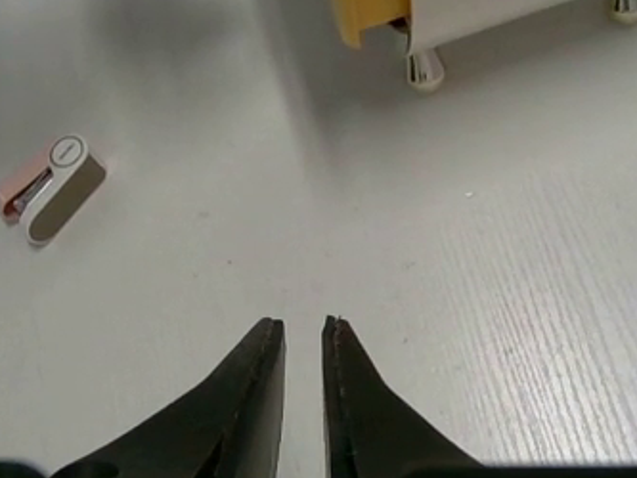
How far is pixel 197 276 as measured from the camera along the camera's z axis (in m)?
0.425

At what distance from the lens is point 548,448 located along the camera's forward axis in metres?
0.355

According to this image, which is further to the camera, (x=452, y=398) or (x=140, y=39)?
(x=140, y=39)

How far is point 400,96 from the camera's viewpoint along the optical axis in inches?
17.62

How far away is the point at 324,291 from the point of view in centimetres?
40.7

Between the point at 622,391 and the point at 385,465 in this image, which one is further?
the point at 622,391

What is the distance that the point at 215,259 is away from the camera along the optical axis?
42.7cm

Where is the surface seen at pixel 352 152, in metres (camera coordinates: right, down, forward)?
(0.020, -0.051, 0.439)

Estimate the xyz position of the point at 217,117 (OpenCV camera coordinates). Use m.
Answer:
(-0.062, -0.075, 0.465)

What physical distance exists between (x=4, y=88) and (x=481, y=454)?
0.384 metres

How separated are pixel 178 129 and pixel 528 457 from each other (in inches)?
10.97

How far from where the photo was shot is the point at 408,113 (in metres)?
0.442

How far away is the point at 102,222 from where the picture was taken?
450 millimetres

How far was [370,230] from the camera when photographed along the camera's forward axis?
1.366 feet

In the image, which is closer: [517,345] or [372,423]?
[372,423]

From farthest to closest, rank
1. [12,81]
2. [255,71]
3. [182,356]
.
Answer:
[12,81] → [255,71] → [182,356]

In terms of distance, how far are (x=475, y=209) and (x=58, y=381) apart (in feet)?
0.815

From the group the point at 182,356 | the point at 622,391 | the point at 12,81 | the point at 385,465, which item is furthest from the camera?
the point at 12,81

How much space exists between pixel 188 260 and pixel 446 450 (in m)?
0.355

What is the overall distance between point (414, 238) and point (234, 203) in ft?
0.351

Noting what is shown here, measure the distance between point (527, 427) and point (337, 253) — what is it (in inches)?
5.32

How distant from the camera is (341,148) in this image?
0.441m

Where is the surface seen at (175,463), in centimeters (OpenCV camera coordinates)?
(-1.5, 2.4, 7.9)
